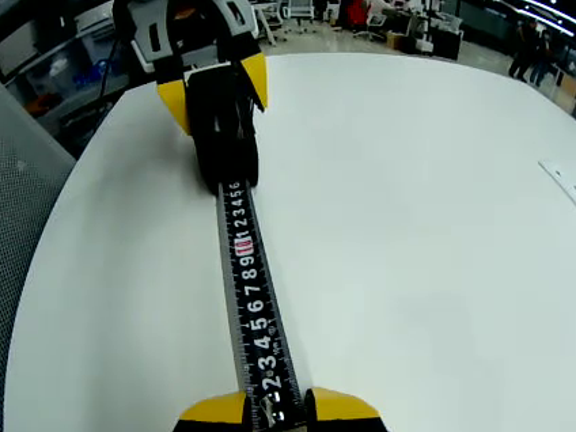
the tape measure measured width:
2.5 centimetres
